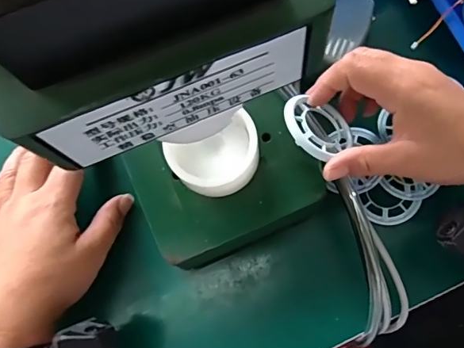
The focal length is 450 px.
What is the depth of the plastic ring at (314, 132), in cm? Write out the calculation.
Endpoints: (292, 96), (330, 158)
Real span ≈ 5.1 cm
Span in the image = √((330 − 292)² + (158 − 96)²) = 73 px
Depth = focal length × real span ÷ span in the image = 450 × 5.1 ÷ 73 = 31.4 cm
